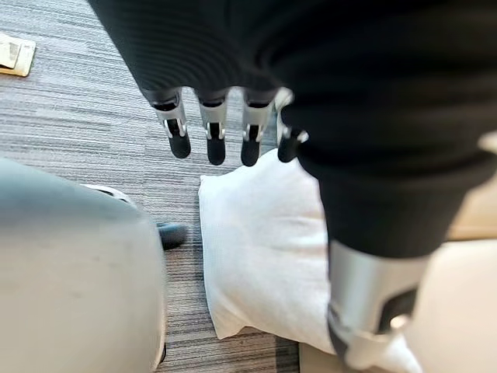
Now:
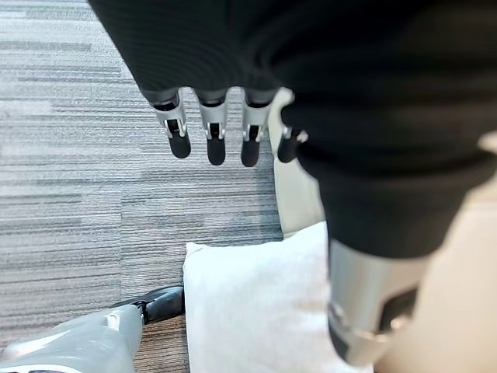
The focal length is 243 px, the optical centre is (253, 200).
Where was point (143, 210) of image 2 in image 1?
hidden
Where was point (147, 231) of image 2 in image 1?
hidden
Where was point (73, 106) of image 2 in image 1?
hidden
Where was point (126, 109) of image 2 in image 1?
hidden
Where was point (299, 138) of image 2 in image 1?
on the gripper
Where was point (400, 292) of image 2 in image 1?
on the gripper
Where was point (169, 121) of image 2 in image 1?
on the gripper
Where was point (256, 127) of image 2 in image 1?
on the gripper
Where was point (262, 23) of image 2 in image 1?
on the gripper
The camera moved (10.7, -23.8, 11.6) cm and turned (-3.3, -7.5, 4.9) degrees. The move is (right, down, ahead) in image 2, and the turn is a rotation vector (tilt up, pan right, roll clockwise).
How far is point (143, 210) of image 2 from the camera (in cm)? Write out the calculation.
Match in image 1: hidden, so can't triangulate
Depth by eye ≈ 58.3 cm
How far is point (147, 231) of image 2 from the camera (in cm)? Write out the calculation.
Match in image 1: hidden, so can't triangulate
Depth by eye ≈ 57.7 cm
